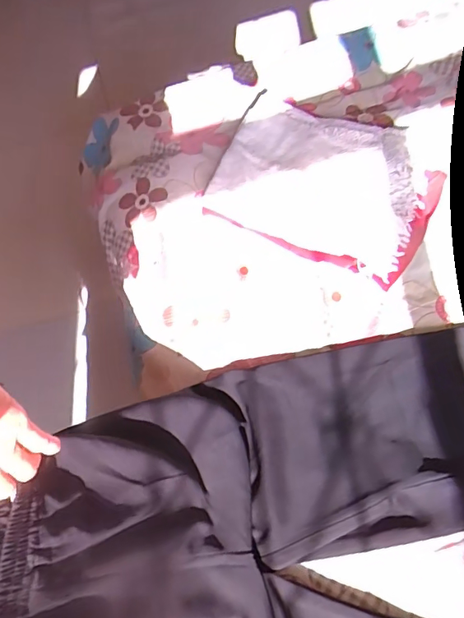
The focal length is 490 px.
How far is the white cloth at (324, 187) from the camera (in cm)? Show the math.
Edges: (230, 142), (428, 224)
True span ≈ 34.8 cm
Span in pixels = sqrt((428 - 230)^2 + (224 - 142)^2) = 214 px
Distance from the camera = focal length * true span / span in pixels = 490 * 34.8 / 214 = 79.7 cm
